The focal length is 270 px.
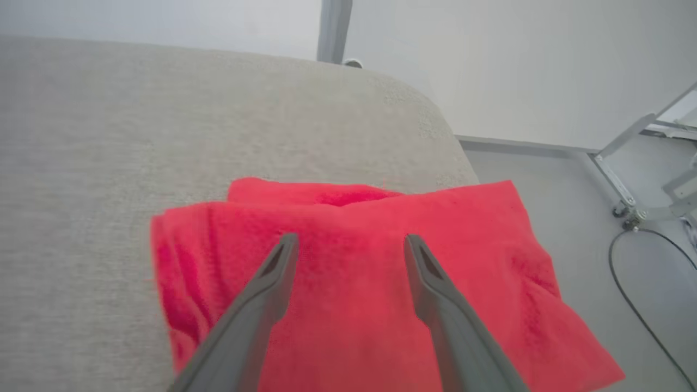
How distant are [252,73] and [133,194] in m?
0.18

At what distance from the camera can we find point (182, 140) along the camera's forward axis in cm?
19.4

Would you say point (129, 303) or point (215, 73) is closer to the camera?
point (129, 303)

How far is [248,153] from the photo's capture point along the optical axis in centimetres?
20.0

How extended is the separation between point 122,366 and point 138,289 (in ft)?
0.11

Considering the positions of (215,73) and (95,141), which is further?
(215,73)

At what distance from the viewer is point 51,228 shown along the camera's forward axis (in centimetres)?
13.8

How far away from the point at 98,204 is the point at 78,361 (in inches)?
3.35

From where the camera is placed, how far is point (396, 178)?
0.22 meters

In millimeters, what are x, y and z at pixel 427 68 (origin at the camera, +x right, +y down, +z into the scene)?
(154, -292, 522)

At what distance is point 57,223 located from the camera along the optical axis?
5.52 inches

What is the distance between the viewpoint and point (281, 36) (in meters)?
0.40

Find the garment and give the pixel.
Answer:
(349, 310)

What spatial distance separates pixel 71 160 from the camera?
0.538ft

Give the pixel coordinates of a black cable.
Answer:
(639,316)

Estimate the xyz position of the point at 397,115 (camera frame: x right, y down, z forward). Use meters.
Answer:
(0.052, -0.108, 0.286)

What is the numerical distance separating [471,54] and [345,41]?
0.802 feet

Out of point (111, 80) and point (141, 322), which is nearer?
point (141, 322)

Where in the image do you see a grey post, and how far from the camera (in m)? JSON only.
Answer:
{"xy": [332, 28], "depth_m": 0.408}

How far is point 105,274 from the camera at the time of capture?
0.436ft
